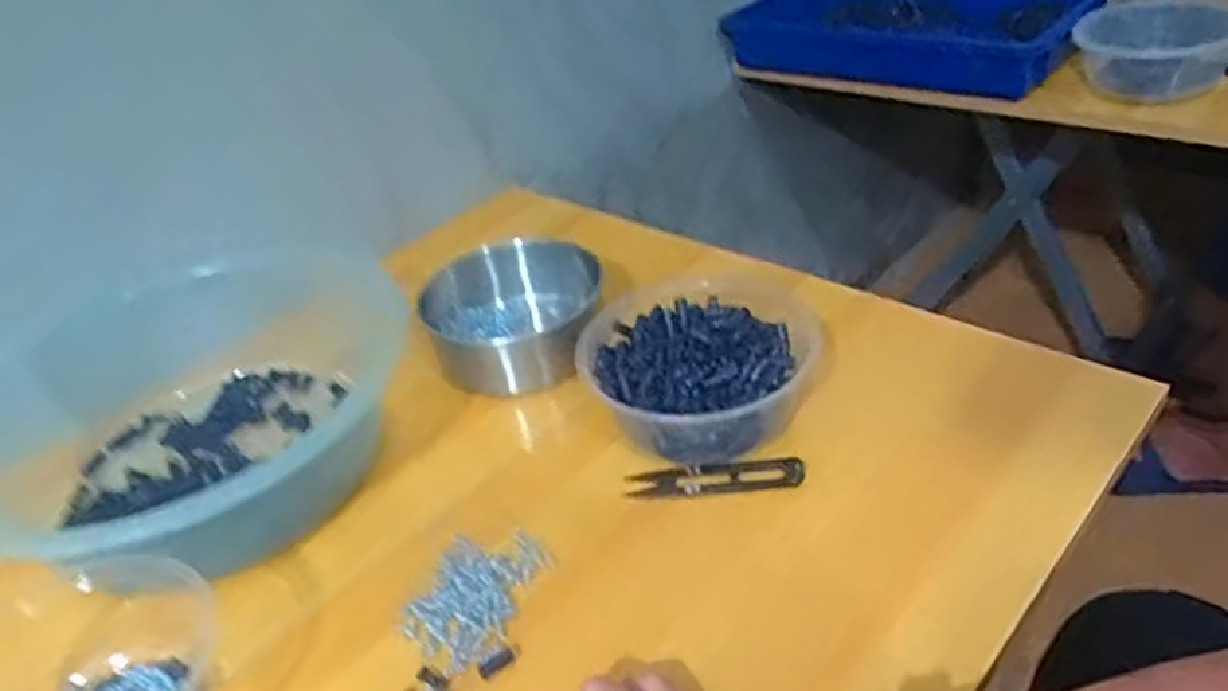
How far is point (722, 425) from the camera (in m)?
0.53
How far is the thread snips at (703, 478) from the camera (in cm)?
52.6
